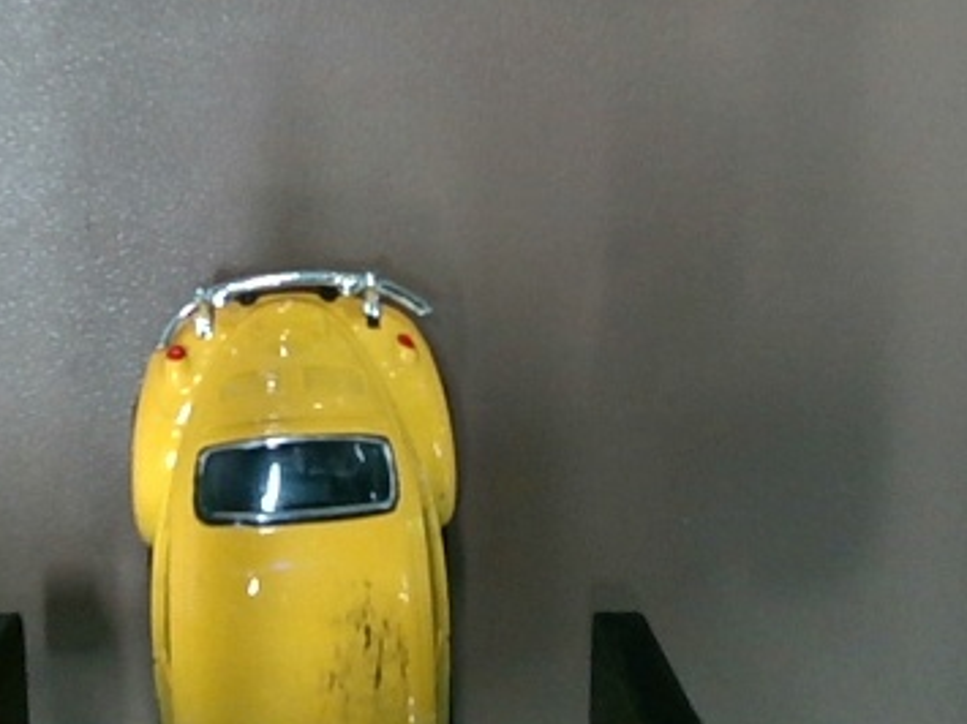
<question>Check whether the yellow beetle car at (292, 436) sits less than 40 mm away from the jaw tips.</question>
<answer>nope</answer>
